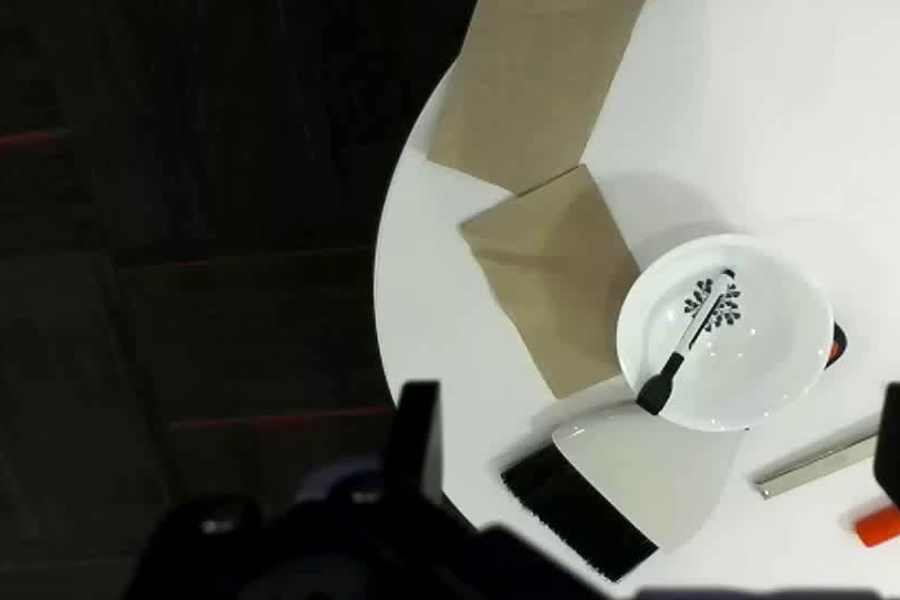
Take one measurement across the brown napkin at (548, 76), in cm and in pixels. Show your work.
True size ≈ 10.4 cm
Edge pixels: (463, 43), (604, 98)
Size in pixels = sqrt((604 - 463)^2 + (98 - 43)^2) = 151 px
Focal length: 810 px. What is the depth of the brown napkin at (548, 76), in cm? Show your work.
Distance = focal length * true size / size in pixels = 810 * 10.4 / 151 = 55.8 cm
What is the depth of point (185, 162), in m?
1.335
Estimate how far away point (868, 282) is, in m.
0.606
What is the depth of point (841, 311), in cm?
61.5
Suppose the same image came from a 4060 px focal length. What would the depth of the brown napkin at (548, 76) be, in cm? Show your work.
Distance = focal length * true size / size in pixels = 4060 * 10.4 / 151 = 279.6 cm
